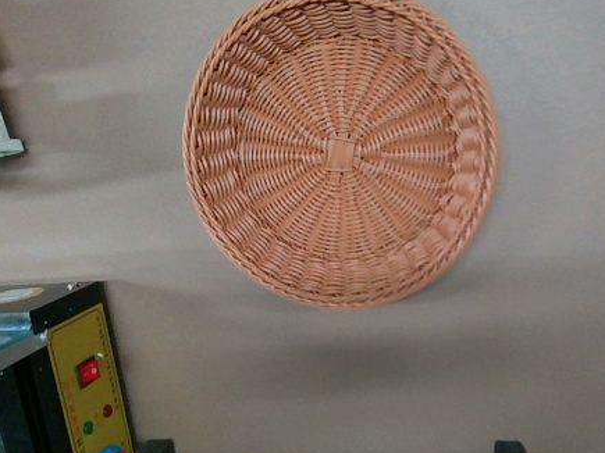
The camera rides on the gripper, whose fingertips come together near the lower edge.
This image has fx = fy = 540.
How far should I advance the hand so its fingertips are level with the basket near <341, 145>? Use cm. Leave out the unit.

39

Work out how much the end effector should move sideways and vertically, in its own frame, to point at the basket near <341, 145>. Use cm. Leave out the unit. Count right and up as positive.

-2, 12

